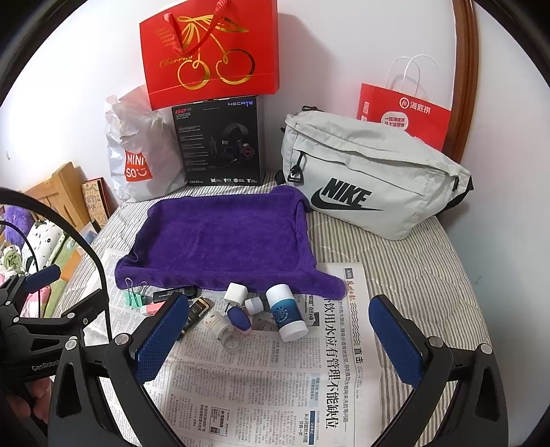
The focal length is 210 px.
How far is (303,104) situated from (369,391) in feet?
1.963

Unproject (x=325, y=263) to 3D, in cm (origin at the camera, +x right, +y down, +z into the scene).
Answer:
(7.7, 5.0, 35.1)

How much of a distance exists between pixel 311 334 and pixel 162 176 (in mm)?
497

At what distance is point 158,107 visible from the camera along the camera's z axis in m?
0.386

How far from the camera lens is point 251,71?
1.084ft

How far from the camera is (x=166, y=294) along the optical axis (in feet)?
0.977

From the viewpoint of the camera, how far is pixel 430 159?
0.933ft

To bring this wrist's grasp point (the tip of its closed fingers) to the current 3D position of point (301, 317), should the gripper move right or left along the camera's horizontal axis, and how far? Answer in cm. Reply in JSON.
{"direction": "right", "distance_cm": 2.9}

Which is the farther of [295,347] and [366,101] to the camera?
[366,101]

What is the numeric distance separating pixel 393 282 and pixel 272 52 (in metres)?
0.487

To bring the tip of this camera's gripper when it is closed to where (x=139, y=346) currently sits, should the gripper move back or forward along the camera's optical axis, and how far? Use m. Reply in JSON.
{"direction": "back", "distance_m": 0.071}

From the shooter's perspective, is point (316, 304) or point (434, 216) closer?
point (316, 304)

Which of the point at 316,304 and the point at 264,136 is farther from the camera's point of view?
the point at 264,136

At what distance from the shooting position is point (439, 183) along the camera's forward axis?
11.69 inches

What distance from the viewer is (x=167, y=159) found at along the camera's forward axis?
1.508 ft

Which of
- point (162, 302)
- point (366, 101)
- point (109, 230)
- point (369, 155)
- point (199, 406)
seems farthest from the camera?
point (109, 230)

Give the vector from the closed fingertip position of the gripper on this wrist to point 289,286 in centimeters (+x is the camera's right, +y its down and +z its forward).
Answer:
(1.4, 4.2, 17.7)

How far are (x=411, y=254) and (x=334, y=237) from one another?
0.546 ft

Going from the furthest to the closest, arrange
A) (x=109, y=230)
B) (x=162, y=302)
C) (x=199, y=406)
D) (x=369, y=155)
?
(x=109, y=230) → (x=369, y=155) → (x=162, y=302) → (x=199, y=406)

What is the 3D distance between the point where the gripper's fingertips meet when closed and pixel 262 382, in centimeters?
17.1

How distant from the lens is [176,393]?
0.191 m

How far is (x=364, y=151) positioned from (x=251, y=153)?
261 mm

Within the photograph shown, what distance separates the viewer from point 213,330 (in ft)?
0.815

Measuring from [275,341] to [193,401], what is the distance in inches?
5.60

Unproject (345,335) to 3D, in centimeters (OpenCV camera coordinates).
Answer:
(9.2, 14.1, 26.0)

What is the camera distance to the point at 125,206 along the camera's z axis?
0.504m

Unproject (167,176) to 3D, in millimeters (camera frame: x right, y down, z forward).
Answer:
(-295, -153, 490)
